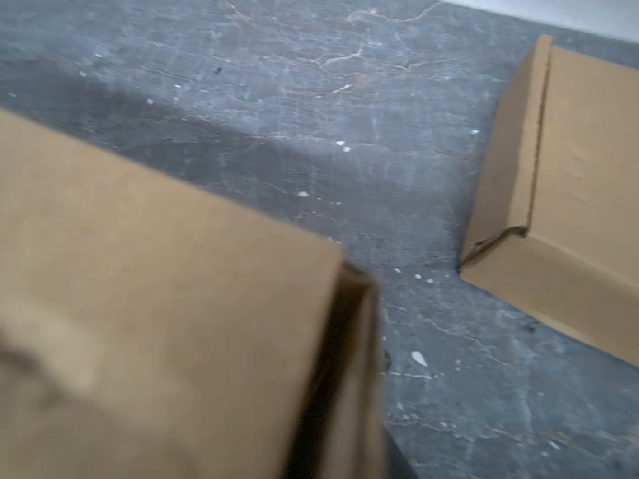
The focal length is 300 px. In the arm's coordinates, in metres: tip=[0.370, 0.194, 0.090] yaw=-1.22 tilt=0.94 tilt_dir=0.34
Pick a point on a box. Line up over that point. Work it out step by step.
Box: at (608, 227)
Where the gripper would land: (286, 403)
Error right in the image ≈ 0.159 m
Error up in the image ≈ 0.072 m
Image right, in the arm's axes = (cos(yaw), sin(yaw)) = (cos(-1.22), sin(-1.22)) = (0.344, -0.939)
Image up, in the arm's axes = (-sin(yaw), cos(yaw)) = (0.939, 0.344)
Move = error right · image right + error up · image up = 0.159 · (0.344, -0.939) + 0.072 · (0.939, 0.344) = (0.122, -0.125) m
Goal = tip + move = (0.370, 0.194) + (0.122, -0.125) = (0.492, 0.069) m
Distance to move = √(0.122² + (-0.125)²) = 0.175 m
Lined up before the move (within 0.02 m)? 0.175 ≥ 0.02, so no
